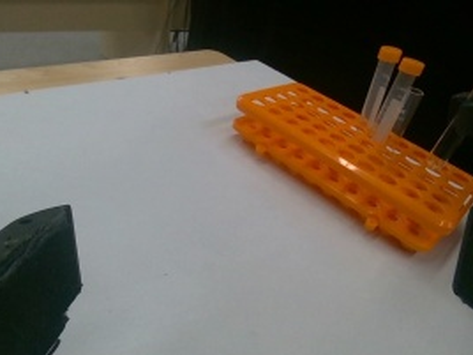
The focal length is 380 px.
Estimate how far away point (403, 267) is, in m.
0.333
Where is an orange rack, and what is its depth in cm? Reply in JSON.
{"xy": [412, 198], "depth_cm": 32.9}
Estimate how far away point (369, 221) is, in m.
0.347
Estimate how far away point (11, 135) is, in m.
0.351
